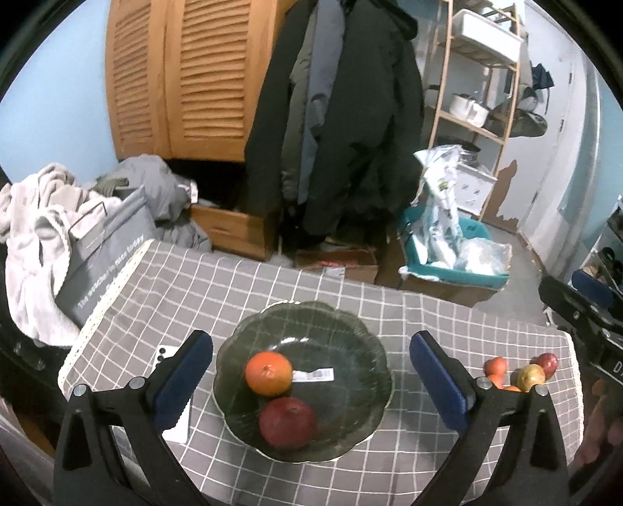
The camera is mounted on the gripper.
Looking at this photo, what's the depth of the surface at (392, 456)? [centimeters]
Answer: 22.3 cm.
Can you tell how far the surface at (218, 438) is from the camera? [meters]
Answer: 0.240 m.
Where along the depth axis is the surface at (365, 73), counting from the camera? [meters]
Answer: 0.404 m.
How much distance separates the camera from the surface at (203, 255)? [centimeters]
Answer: 45.2 cm.
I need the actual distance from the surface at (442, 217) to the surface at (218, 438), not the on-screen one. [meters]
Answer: 0.677 m.
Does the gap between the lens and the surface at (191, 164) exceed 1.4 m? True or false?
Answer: False.
